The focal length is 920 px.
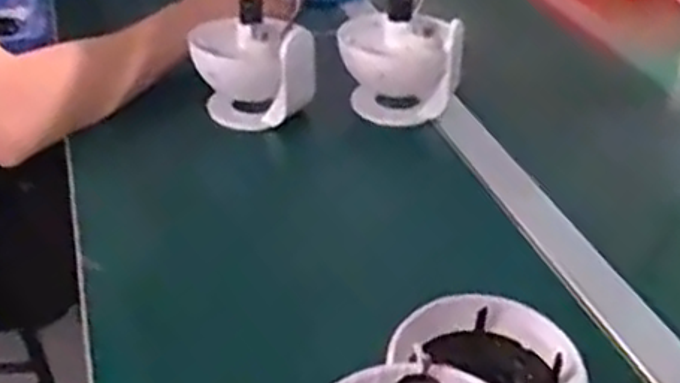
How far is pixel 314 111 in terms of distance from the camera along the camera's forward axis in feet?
2.957

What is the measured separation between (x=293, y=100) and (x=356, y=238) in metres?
0.156

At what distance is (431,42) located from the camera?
870mm

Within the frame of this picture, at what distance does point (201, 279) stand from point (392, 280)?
19.7 centimetres

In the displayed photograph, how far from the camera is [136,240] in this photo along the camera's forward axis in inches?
36.91

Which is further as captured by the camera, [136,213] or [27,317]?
[27,317]

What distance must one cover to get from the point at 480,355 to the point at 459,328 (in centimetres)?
2.3

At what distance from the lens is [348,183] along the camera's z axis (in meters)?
0.923

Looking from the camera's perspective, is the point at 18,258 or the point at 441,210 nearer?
the point at 441,210

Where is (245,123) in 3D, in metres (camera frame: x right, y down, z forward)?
(-0.093, -0.067, 0.907)

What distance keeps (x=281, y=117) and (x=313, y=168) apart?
63mm

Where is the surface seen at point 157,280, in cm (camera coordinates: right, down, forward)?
(-18.9, 9.2, 95.7)

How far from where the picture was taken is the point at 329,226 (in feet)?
3.077

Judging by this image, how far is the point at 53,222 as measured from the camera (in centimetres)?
108.7

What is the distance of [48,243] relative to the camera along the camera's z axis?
1105mm

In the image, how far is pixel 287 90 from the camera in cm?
87.8

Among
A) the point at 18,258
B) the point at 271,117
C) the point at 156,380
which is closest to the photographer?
the point at 271,117

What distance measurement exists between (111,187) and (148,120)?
0.077m

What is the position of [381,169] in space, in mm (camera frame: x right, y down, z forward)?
(41, -22, 913)

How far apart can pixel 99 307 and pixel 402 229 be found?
0.330m

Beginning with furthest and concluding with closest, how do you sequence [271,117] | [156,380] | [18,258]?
[18,258] → [156,380] → [271,117]

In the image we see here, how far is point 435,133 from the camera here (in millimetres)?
892
